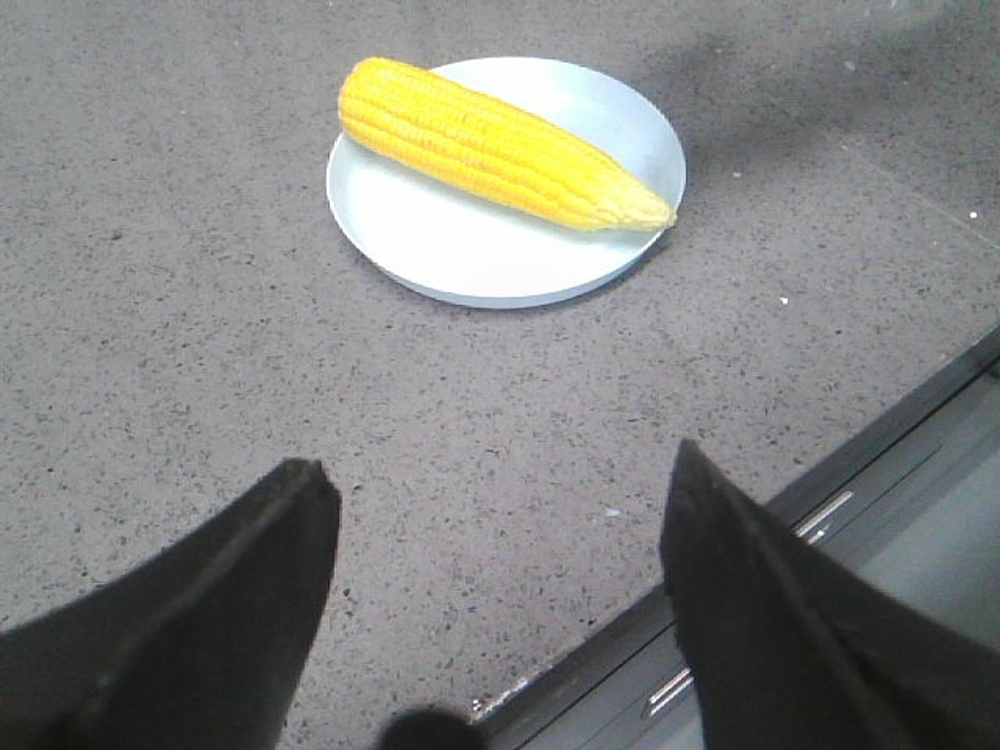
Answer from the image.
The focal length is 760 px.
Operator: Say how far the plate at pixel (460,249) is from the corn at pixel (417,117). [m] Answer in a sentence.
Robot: The distance from the plate at pixel (460,249) to the corn at pixel (417,117) is 0.066m.
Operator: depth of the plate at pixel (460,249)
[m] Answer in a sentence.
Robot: From the viewpoint of this photo, the plate at pixel (460,249) is 0.380m away.
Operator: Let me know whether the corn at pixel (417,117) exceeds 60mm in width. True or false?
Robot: False
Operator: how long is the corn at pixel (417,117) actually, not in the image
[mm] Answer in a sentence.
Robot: Physically, the corn at pixel (417,117) is about 179mm in length.
